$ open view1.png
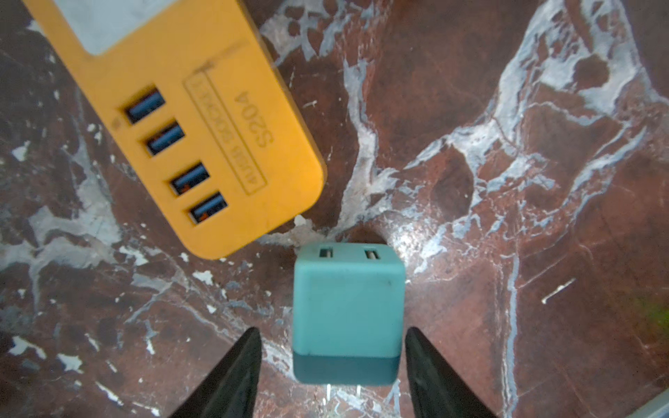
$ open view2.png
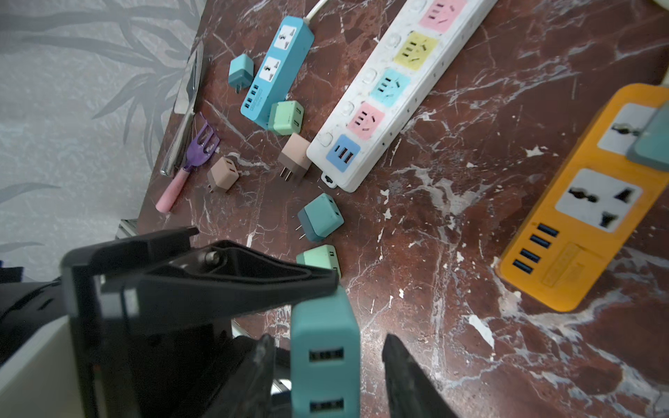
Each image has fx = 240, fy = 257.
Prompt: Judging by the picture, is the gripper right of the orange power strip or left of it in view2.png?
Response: left

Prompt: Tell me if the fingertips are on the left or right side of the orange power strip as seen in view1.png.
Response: right

